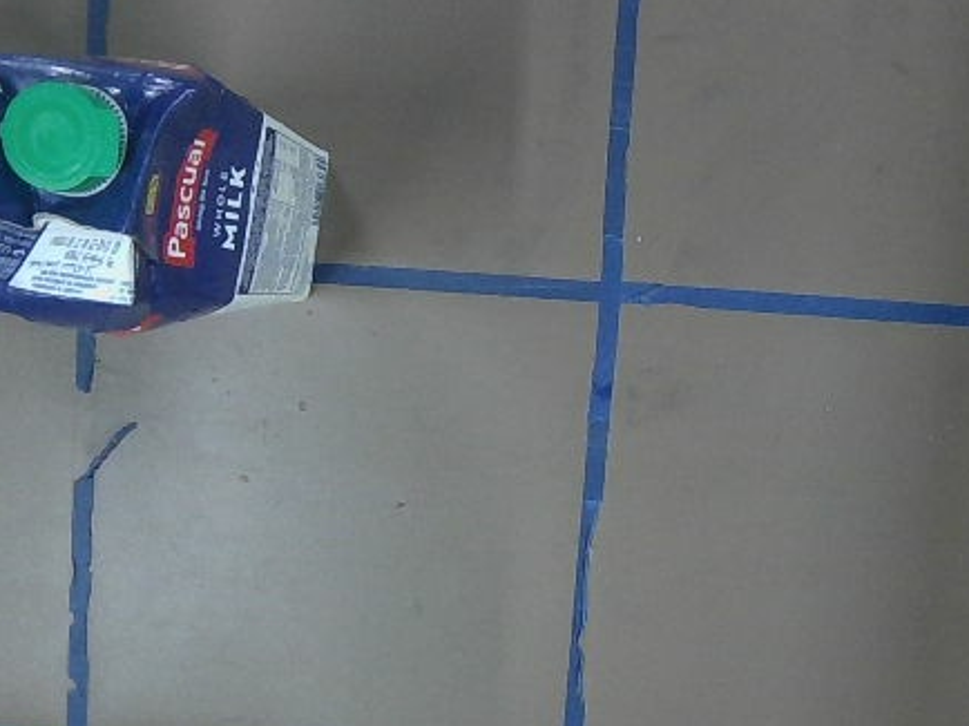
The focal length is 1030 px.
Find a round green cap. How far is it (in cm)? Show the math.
Position in the image: (61, 139)
Endpoints: (1, 138), (126, 138)
Apparent size = 126 - 1 = 125 px
Actual size ≈ 3.5 cm
Distance from the camera = focal length · actual size / apparent size = 1030 · 3.5 / 125 = 28.8 cm
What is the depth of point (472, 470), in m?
0.51
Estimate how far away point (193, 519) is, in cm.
50.4
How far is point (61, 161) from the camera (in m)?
0.29
